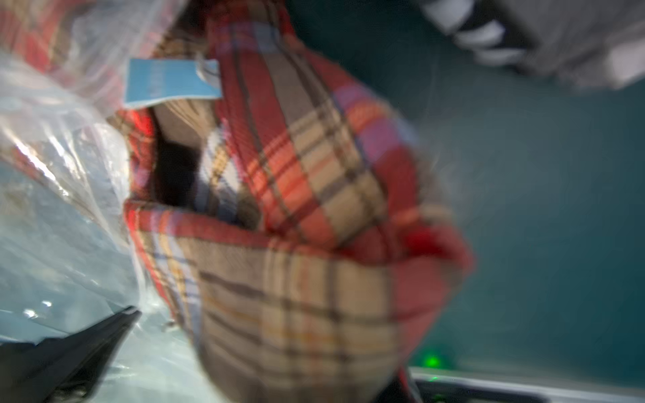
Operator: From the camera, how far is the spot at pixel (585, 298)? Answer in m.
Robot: 0.160 m
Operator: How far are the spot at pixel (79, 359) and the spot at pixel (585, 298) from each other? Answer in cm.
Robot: 40.0 cm
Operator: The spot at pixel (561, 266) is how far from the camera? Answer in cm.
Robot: 15.3 cm
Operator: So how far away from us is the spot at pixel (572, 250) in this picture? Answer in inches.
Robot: 5.8 in
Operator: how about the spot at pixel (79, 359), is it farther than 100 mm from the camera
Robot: yes
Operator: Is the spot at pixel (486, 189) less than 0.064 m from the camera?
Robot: no
